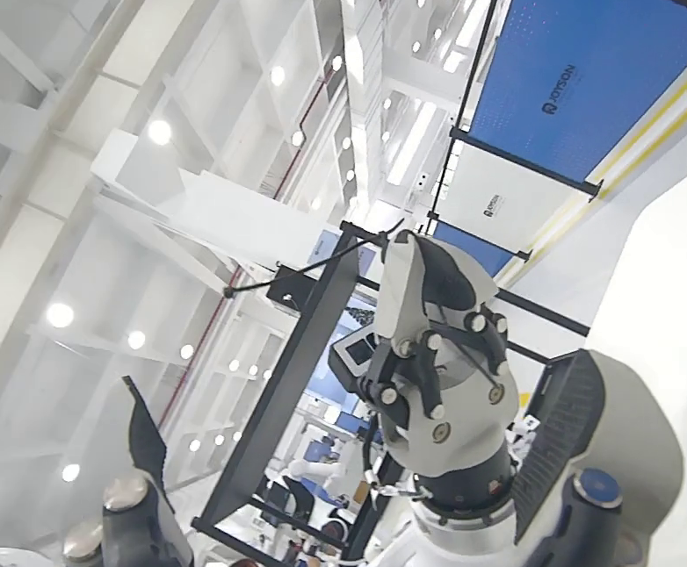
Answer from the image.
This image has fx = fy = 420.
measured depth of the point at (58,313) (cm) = 304.3
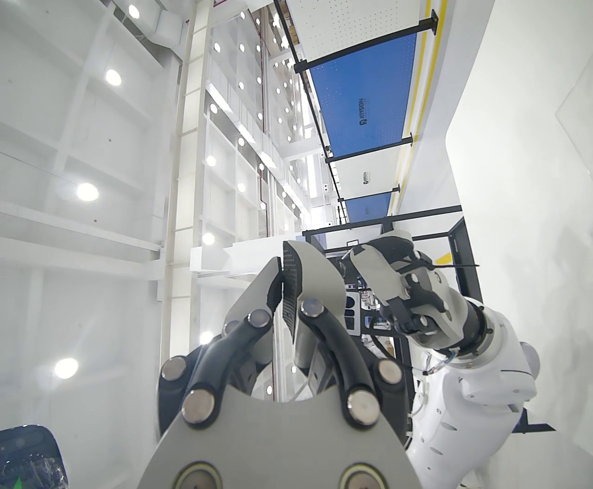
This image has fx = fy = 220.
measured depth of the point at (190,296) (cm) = 267.2
